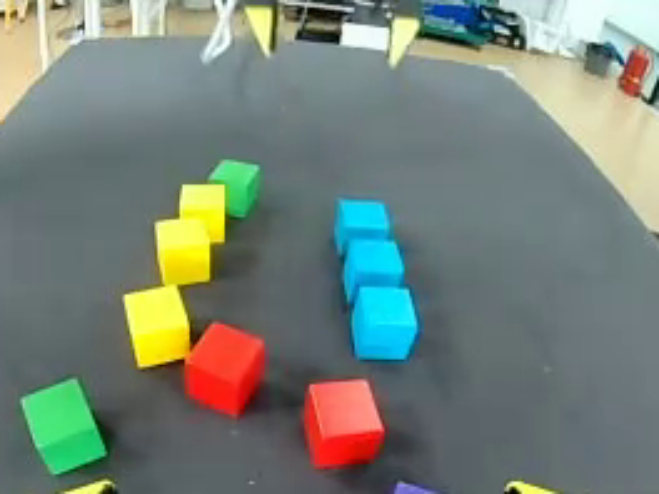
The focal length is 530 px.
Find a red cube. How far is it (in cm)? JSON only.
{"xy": [345, 430], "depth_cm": 23.2}
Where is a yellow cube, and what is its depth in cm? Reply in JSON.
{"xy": [156, 313], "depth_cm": 26.5}
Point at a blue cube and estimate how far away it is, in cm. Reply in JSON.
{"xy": [383, 310], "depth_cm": 29.1}
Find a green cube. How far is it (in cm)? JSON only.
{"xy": [61, 422], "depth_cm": 20.9}
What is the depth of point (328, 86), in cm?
59.8
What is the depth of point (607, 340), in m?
0.345
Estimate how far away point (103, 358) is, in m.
0.275
